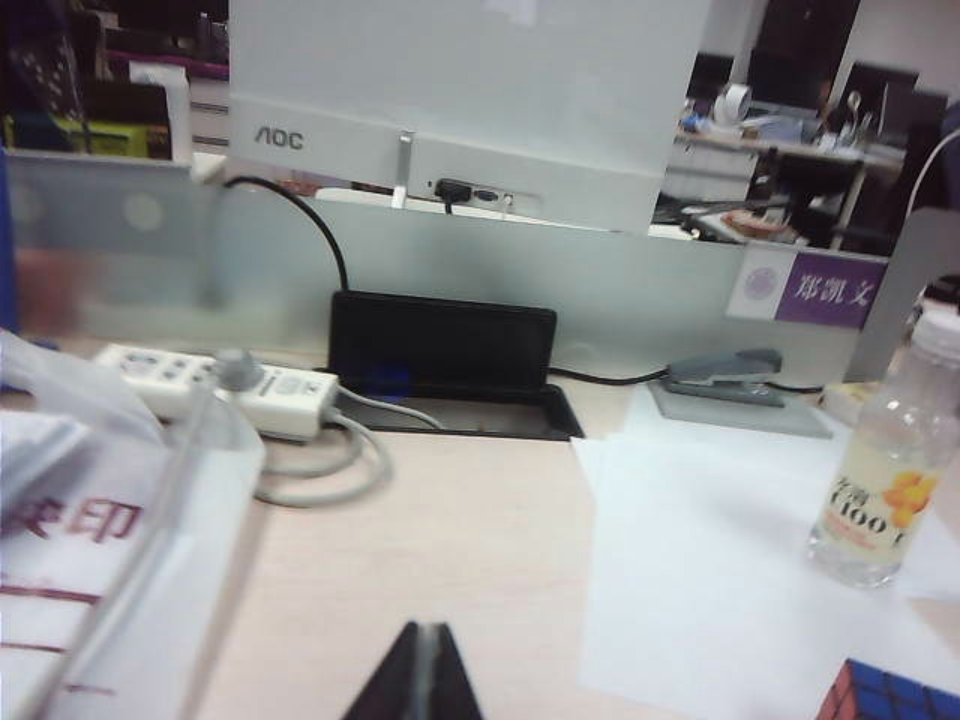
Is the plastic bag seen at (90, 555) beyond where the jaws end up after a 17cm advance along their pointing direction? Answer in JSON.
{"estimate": true}

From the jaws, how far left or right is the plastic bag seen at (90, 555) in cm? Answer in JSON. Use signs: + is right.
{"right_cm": -21.5}

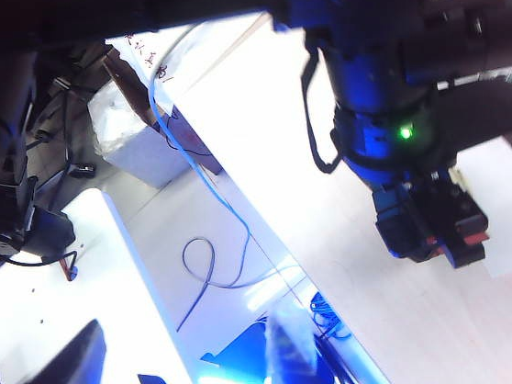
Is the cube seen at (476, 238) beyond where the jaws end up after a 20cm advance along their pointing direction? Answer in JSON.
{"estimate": false}

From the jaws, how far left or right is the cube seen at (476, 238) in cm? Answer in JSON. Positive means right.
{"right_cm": 14.9}

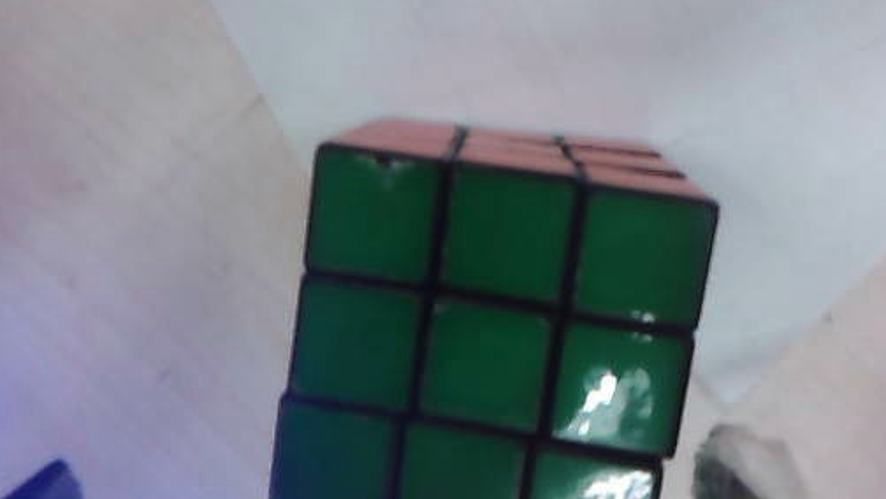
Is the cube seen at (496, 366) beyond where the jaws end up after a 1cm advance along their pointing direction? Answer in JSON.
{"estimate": true}

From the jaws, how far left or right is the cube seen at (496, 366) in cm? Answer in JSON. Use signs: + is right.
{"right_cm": 1.4}

